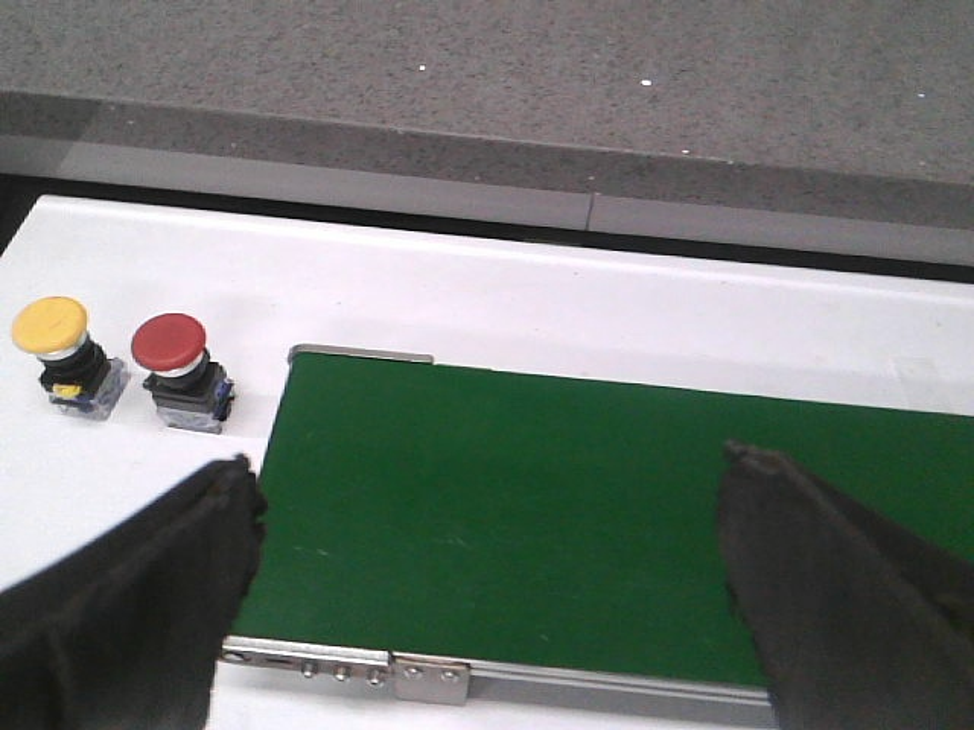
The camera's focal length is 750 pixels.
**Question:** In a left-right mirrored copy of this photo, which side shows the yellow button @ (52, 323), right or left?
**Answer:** right

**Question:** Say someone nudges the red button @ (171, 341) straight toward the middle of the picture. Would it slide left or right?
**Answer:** right

